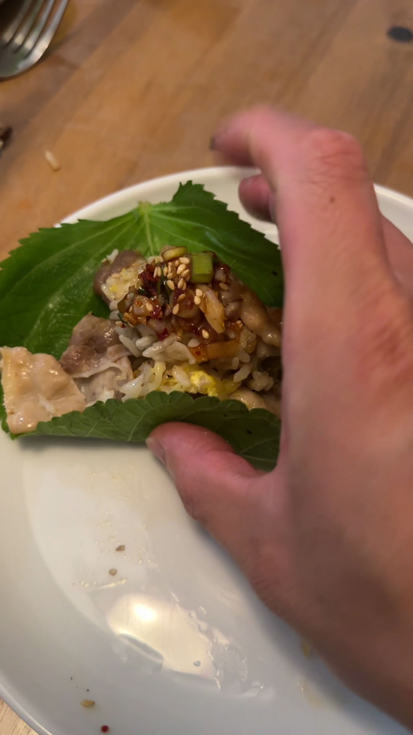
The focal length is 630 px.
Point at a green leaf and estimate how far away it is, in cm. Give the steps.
Position in the image: (175, 409)
Opposite edges: (20, 435), (278, 428)
Span in the image = √((278 − 20)² + (435 − 428)²) = 258 px
True span ≈ 10.6 cm
Depth = focal length × true span / span in the image = 630 × 10.6 / 258 = 25.9 cm
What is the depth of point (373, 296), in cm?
16.3
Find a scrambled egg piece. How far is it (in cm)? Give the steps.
Position in the image: (199, 383)
Opposite edges: (163, 378), (236, 387)
Span in the image = √((236 − 163)² + (387 − 378)²) = 74 px
True span ≈ 3.1 cm
Depth = focal length × true span / span in the image = 630 × 3.1 / 74 = 26.4 cm
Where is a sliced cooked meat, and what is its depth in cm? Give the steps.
Position in the image: (97, 359)
Opposite edges: (87, 314), (106, 399)
Span in the image = √((106 − 87)² + (399 − 314)²) = 87 px
True span ≈ 4.0 cm
Depth = focal length × true span / span in the image = 630 × 4.0 / 87 = 29.0 cm
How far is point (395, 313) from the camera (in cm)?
16.3
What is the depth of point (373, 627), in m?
0.174
